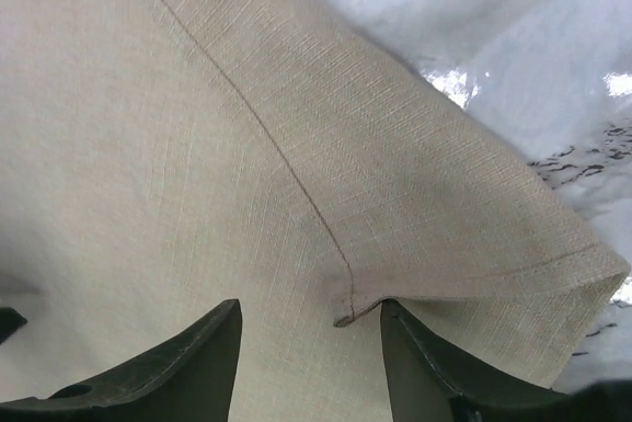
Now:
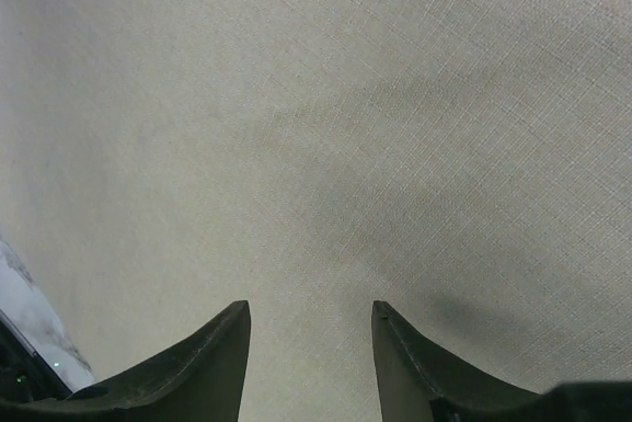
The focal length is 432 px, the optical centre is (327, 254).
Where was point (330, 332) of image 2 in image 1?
out of view
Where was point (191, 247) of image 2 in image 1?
hidden
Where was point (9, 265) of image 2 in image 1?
out of view
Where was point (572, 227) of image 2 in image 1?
[295, 302]
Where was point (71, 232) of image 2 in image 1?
out of view
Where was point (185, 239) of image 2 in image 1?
hidden
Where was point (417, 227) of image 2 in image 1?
hidden
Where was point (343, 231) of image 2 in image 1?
hidden
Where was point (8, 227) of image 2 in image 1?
out of view
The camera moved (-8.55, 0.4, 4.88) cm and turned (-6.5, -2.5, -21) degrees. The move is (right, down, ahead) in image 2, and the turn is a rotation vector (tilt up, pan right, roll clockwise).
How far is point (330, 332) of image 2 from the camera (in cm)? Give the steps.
Same point in image 1: out of view, so can't triangulate
Depth ≈ 20.1 cm
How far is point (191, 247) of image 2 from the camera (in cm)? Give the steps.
Same point in image 1: hidden, so can't triangulate
Depth ≈ 24.4 cm
